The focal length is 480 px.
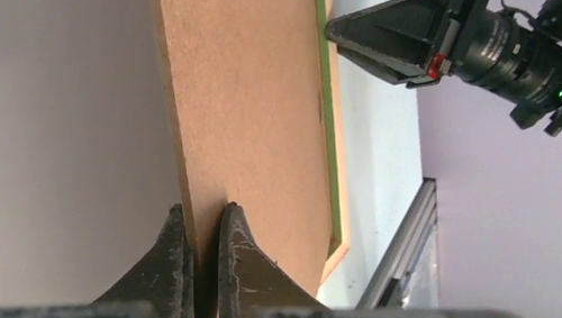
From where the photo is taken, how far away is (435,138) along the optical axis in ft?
2.530

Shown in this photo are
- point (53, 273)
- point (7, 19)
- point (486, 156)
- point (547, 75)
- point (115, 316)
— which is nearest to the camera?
point (115, 316)

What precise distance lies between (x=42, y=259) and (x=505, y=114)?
66.8 centimetres

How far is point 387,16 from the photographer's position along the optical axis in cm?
38.4

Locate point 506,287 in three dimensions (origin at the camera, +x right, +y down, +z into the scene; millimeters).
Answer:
(366, 211, 845)

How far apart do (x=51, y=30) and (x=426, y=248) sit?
707mm

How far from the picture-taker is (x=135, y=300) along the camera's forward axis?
0.243 ft

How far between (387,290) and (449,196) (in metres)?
0.253

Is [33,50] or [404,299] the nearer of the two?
[33,50]

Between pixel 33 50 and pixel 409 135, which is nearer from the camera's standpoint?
pixel 33 50

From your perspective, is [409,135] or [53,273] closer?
[53,273]

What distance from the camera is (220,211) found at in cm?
13.0

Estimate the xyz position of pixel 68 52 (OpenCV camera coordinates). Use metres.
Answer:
(-0.086, -0.043, 0.185)

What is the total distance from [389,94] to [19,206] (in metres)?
0.465

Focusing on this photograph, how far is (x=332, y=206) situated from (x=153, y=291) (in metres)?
0.367

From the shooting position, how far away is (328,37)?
390 millimetres

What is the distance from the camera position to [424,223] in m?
0.766

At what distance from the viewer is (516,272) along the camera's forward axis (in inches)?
32.46

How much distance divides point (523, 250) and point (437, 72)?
525 mm

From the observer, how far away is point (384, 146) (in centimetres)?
57.5

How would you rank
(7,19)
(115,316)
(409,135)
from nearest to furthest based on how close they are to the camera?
(115,316) → (7,19) → (409,135)

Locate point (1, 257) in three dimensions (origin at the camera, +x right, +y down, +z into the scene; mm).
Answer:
(-106, 38, 171)

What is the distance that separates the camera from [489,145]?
2.431 feet
